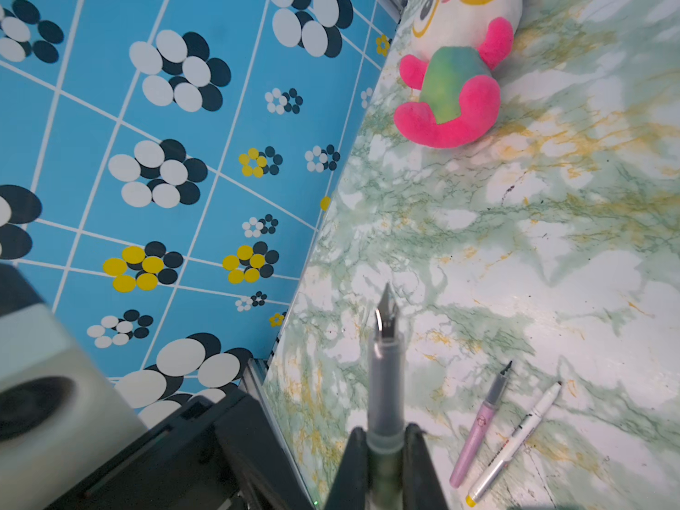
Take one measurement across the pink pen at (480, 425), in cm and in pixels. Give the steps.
True size ≈ 12.3 cm
Opposite edges: (451, 486), (511, 361)
Size in the image = sqrt((511 - 451)^2 + (486 - 361)^2) = 139 px
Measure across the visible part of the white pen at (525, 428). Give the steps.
True size ≈ 13.0 cm
Opposite edges: (468, 504), (561, 382)
Size in the image = sqrt((561 - 468)^2 + (504 - 382)^2) = 153 px
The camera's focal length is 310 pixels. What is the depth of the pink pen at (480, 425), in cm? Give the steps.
Distance = focal length * true size / size in the image = 310 * 12.3 / 139 = 27.4 cm
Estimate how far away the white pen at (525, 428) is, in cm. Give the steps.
Distance = focal length * true size / size in the image = 310 * 13.0 / 153 = 26.3 cm
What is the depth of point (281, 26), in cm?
48.5
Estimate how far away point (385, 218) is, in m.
0.441
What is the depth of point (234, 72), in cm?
47.0
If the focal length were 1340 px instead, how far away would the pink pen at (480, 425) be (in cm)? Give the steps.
Distance = focal length * true size / size in the image = 1340 * 12.3 / 139 = 118.6 cm
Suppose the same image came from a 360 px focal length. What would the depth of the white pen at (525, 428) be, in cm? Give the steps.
Distance = focal length * true size / size in the image = 360 * 13.0 / 153 = 30.6 cm
